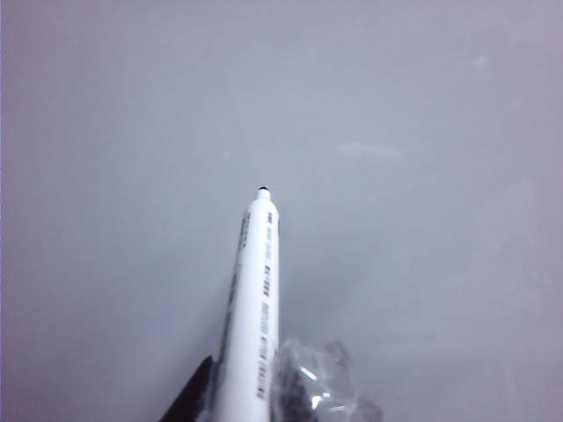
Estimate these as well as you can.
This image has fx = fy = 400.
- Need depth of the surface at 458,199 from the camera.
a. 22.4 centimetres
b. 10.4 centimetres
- a
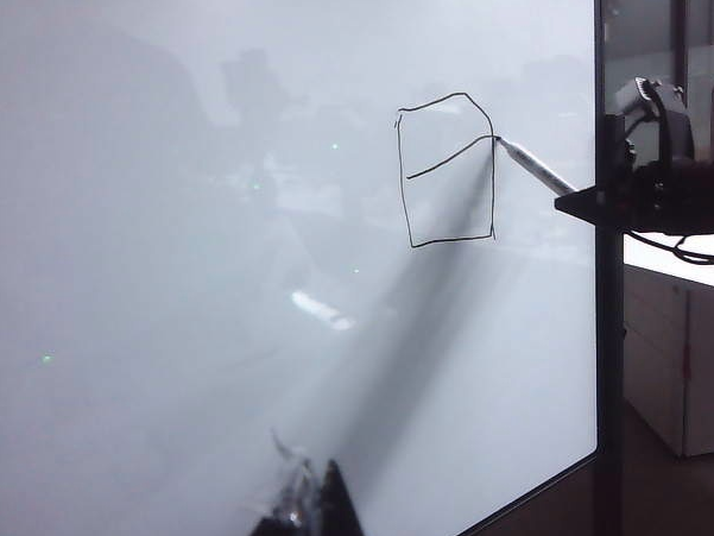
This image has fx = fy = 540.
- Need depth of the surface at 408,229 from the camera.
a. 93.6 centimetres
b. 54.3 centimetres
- b
